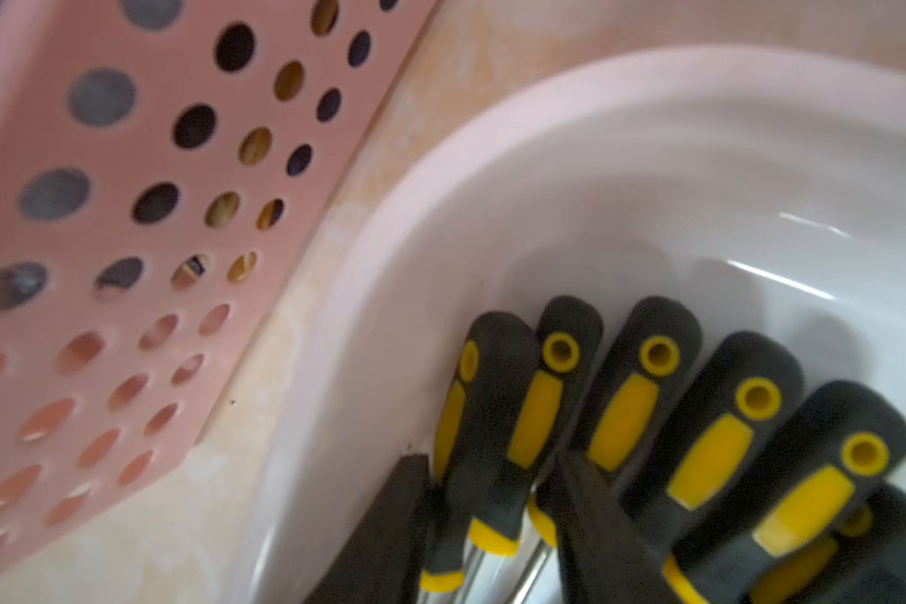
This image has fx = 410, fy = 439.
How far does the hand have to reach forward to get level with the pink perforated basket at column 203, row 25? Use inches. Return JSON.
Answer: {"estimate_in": 0.3}
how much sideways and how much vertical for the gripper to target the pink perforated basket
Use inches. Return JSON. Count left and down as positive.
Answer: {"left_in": 1.7, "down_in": -3.4}
